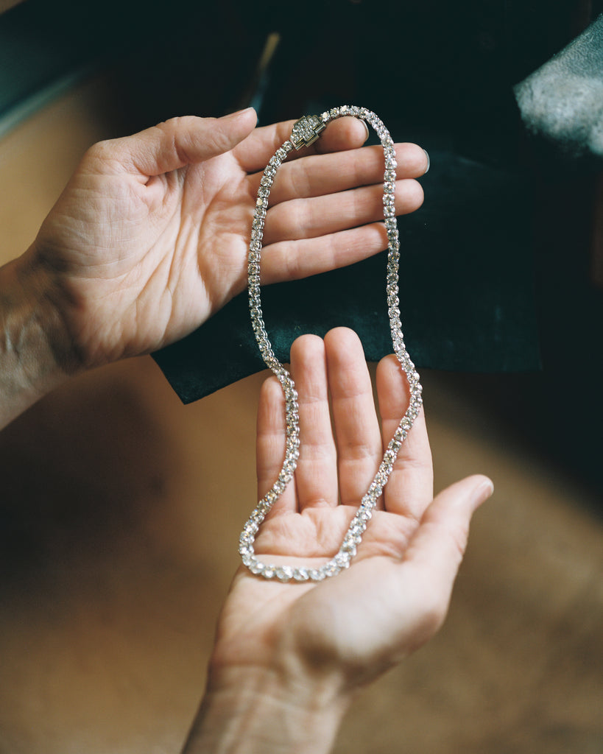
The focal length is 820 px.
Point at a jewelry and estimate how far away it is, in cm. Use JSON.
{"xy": [284, 376], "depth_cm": 36.1}
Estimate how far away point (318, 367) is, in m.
0.35
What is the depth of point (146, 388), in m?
0.43
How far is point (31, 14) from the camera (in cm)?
44.3
